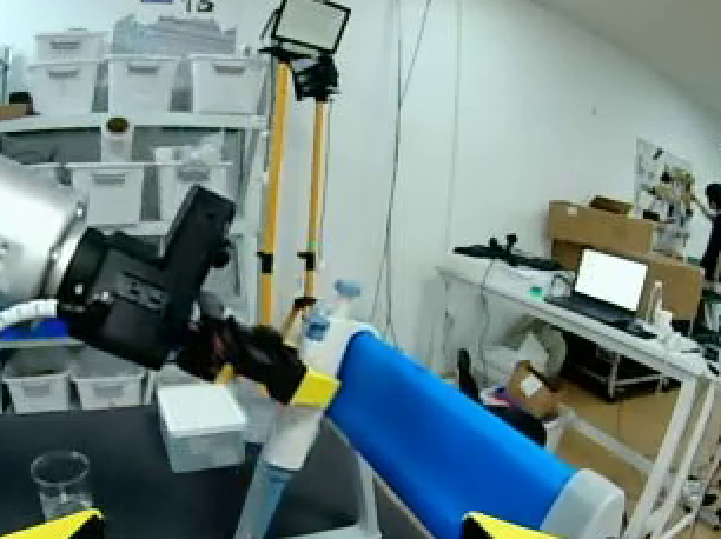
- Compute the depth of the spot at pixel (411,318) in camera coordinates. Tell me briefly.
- Somewhere near 2.96 meters.
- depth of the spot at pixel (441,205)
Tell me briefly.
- Somewhere near 2.92 meters.
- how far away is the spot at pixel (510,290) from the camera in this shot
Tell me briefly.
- Maybe 2.17 meters.
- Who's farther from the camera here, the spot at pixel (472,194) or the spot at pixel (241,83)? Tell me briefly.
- I'd go with the spot at pixel (472,194).
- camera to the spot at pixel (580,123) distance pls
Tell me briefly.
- It's roughly 3.34 meters from the lens.
